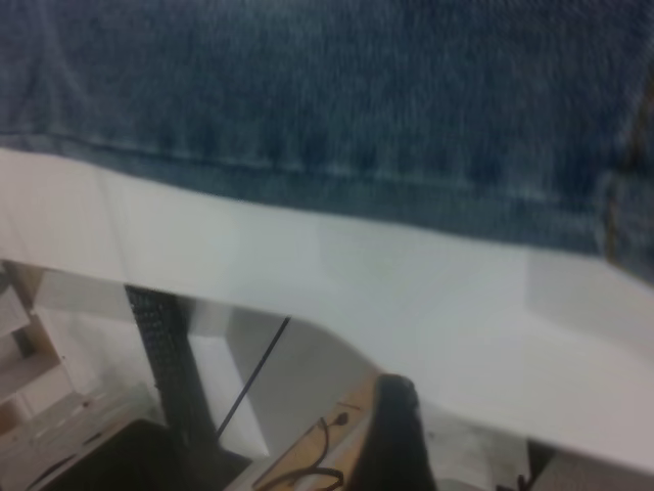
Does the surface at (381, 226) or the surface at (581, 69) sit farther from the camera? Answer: surface at (381, 226)
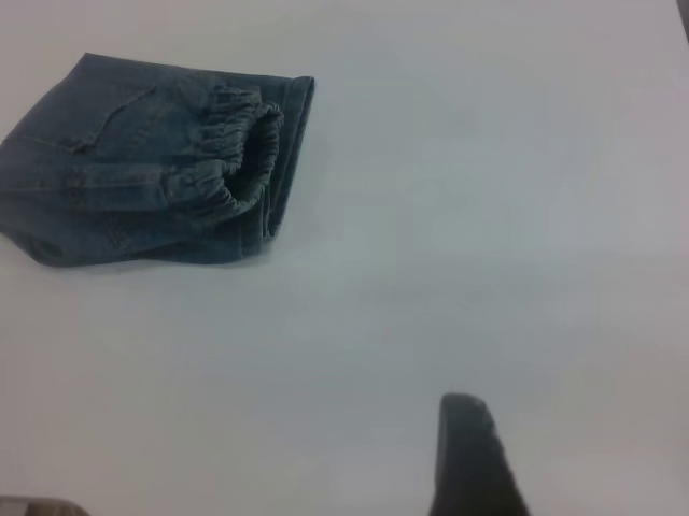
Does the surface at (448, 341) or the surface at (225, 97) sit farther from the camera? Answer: surface at (225, 97)
